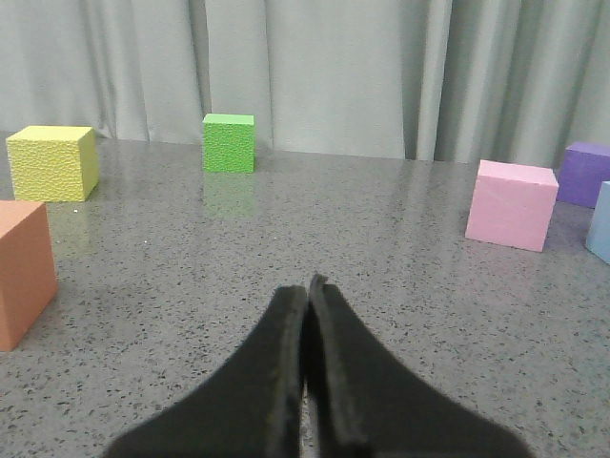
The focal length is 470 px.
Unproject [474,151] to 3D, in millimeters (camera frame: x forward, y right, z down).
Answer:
(703, 252, -84)

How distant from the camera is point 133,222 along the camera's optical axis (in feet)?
1.355

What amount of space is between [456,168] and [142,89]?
0.465m

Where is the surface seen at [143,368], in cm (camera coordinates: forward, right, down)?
(24.0, -8.3, 8.2)

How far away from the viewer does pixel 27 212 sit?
0.864ft

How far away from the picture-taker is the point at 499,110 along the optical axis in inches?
27.81

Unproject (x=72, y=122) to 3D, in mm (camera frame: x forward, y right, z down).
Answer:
(702, -347, -127)

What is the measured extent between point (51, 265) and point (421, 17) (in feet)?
1.838

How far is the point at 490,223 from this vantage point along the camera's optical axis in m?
0.408

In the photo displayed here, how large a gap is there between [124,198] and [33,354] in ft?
0.797

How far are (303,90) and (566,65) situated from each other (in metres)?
0.365

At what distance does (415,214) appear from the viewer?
472mm

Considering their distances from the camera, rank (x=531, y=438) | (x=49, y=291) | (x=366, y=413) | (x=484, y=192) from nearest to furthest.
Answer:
(x=366, y=413), (x=531, y=438), (x=49, y=291), (x=484, y=192)

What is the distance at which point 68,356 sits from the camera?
0.804ft

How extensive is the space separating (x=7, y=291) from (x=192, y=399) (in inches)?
8.68

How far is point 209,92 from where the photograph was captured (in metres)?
0.680

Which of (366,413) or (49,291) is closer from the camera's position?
(366,413)

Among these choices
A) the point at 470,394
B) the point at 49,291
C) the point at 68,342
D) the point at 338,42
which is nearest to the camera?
the point at 470,394

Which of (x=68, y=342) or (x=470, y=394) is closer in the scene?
(x=470, y=394)

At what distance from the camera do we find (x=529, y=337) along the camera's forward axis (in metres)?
0.284

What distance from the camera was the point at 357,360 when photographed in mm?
81

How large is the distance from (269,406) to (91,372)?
20.5 centimetres

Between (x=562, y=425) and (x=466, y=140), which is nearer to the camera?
(x=562, y=425)
